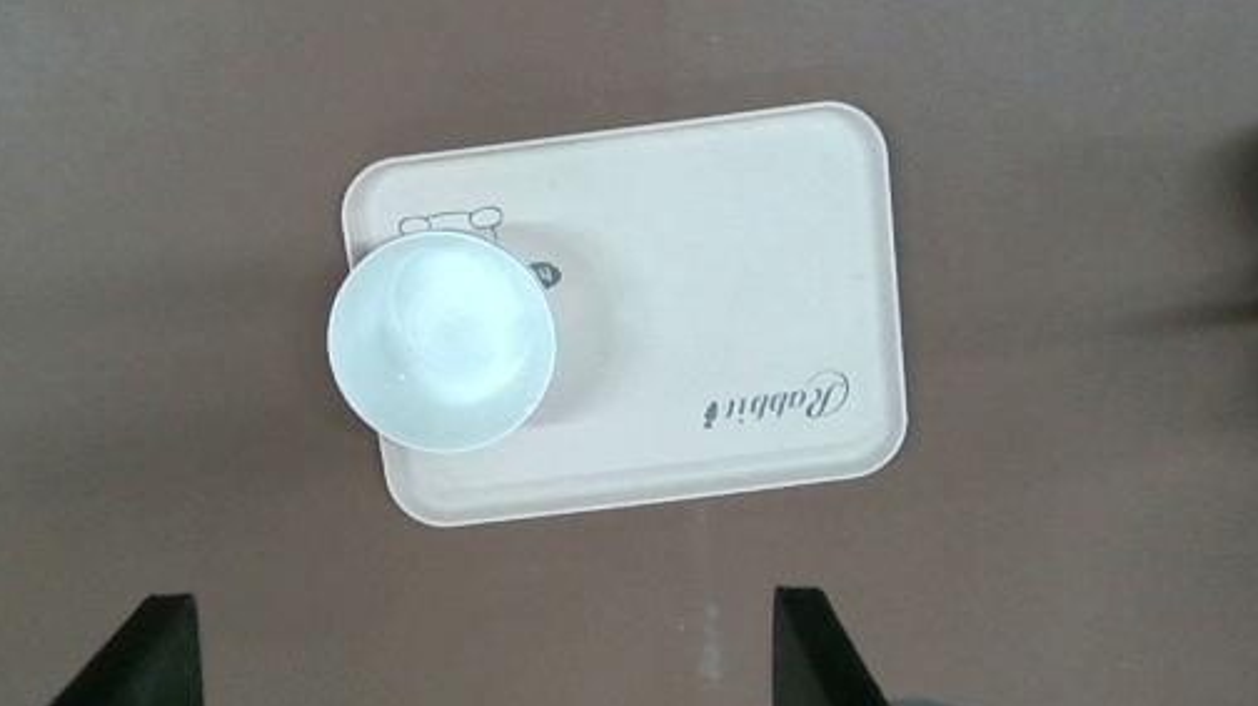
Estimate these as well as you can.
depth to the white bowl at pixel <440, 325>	54.1 centimetres
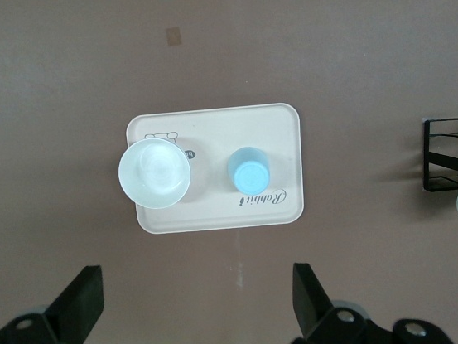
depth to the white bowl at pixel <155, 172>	56.5 centimetres
